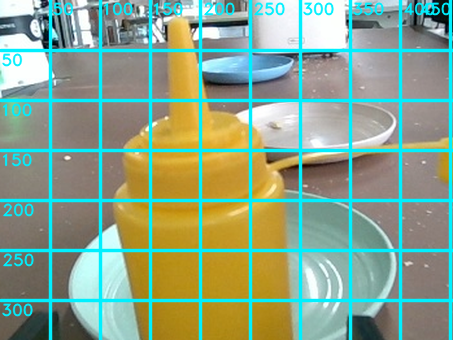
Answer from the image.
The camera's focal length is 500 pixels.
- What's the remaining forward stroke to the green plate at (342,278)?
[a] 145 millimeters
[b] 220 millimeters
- a
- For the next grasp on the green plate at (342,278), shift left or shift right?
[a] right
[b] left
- a
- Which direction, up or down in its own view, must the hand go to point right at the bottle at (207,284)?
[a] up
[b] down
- a
